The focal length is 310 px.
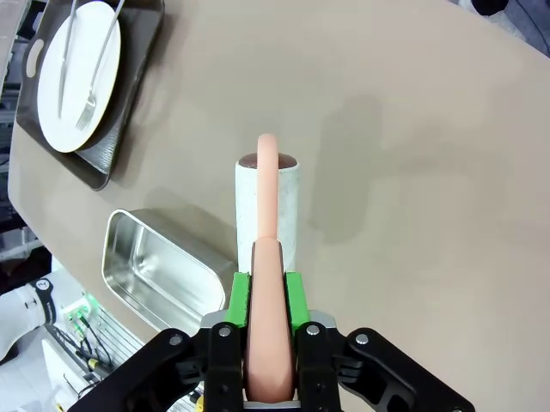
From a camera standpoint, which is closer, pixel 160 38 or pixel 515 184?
pixel 515 184

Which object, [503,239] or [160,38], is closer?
[503,239]

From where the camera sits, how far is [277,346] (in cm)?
10.0

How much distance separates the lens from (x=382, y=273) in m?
0.301

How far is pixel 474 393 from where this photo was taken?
27.9 centimetres

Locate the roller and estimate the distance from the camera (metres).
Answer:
(267, 206), 0.168 metres

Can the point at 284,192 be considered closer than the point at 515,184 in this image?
Yes

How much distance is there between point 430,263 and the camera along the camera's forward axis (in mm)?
282

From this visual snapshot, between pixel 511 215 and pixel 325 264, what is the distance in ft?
0.664

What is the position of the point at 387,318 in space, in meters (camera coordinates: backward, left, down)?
(-0.307, -0.118, 0.117)

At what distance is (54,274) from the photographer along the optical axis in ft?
2.220

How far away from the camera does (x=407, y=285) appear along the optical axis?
0.293m

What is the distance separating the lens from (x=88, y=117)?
0.392m

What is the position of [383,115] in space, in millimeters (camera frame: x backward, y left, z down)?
(-275, -101, -91)

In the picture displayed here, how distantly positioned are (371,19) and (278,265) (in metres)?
0.264

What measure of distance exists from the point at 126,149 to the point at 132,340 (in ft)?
1.763

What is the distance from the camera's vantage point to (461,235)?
0.266 metres

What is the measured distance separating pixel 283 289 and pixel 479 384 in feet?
1.097
